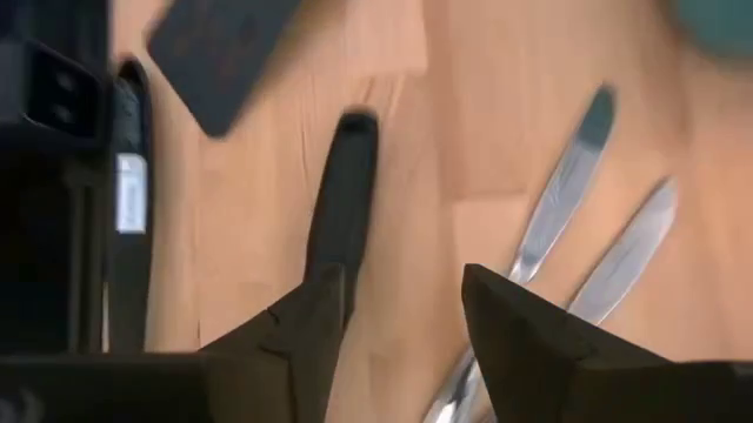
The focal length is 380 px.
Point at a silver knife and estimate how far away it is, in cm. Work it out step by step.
Location: (624, 263)
Endpoints: (615, 242), (645, 264)
Span in pixels = sqrt((645 - 615)^2 + (264 - 242)^2) = 37 px
True span: about 1.9 cm
Distance from the camera = focal length * true span / span in pixels = 380 * 1.9 / 37 = 19.5 cm
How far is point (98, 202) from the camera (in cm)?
22.3
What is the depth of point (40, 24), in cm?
23.1
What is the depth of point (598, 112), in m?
0.21
